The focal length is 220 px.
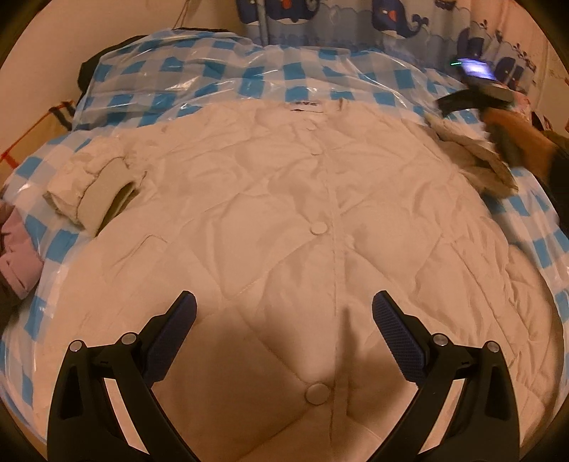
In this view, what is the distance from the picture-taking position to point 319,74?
0.464m

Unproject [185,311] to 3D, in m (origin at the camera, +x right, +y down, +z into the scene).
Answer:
(-0.048, 0.040, 0.096)

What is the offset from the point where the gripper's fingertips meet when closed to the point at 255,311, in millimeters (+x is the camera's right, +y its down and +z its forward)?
(-18, 20, 13)

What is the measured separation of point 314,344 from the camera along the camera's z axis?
0.128 m

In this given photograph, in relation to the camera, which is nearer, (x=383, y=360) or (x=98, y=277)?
(x=383, y=360)

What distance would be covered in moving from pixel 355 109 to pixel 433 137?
16.9cm

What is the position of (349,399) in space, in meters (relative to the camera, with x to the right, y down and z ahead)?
(0.043, 0.106, 0.104)

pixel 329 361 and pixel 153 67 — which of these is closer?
pixel 329 361

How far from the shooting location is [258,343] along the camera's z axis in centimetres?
12.8

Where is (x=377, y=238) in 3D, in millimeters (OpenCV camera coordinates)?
(88, 6, 189)

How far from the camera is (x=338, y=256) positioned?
17.4cm

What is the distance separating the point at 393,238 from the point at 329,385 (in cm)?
14.2

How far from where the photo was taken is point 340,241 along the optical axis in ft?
0.607

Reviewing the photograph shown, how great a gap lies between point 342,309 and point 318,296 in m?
0.020

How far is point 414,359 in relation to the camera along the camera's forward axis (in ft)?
0.204

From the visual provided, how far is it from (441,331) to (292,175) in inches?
8.45

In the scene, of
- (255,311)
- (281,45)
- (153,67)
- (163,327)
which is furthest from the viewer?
(281,45)

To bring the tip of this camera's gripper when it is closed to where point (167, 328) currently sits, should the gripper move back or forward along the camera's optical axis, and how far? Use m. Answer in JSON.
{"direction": "back", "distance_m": 0.054}

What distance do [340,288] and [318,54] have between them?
0.646m

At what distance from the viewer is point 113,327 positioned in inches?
5.12

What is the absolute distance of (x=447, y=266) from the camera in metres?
0.163

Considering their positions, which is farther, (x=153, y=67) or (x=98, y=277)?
(x=153, y=67)

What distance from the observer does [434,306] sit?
0.141 metres

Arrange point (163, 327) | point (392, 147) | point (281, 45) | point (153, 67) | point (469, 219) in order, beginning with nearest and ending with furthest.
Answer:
point (163, 327), point (469, 219), point (392, 147), point (153, 67), point (281, 45)

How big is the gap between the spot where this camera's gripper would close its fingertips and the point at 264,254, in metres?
0.050

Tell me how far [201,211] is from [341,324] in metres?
0.164

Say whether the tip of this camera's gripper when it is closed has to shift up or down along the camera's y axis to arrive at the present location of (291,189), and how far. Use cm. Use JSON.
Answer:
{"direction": "up", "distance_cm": 7.9}
